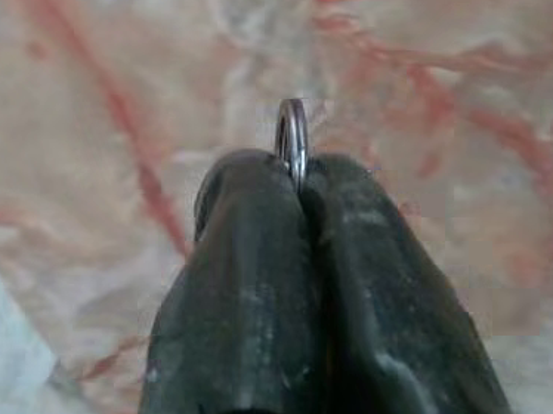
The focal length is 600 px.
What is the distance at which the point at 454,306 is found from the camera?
0.212 ft

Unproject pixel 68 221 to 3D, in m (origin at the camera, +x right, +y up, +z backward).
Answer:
(-0.156, -0.010, -0.442)

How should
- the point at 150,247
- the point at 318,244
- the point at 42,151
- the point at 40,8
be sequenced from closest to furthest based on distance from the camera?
1. the point at 318,244
2. the point at 40,8
3. the point at 42,151
4. the point at 150,247

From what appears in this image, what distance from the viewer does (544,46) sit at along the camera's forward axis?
44.5 centimetres

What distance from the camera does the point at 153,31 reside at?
14.49 inches

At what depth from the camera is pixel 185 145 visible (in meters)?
0.425

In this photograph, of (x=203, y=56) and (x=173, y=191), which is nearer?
(x=203, y=56)

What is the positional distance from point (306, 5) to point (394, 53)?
0.077m

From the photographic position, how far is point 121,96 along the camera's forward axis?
391 millimetres

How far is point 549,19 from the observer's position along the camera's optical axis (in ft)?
1.416

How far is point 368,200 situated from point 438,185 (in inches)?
17.59

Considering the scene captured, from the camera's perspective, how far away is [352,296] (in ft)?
0.204

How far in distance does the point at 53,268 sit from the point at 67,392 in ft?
1.910

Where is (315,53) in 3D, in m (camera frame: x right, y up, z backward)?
(0.026, 0.105, -0.403)

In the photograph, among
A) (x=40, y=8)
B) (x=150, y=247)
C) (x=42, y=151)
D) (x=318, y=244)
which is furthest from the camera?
(x=150, y=247)

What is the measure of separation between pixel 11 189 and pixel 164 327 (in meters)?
0.394

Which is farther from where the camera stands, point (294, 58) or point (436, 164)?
point (436, 164)

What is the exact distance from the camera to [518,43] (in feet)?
1.433

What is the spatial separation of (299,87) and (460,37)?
0.398ft

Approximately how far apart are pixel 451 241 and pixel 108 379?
33.9 cm

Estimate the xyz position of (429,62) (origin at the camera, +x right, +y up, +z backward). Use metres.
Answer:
(0.110, 0.104, -0.429)

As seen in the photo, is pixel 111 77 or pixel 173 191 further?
pixel 173 191

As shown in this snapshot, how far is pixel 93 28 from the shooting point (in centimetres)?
35.9
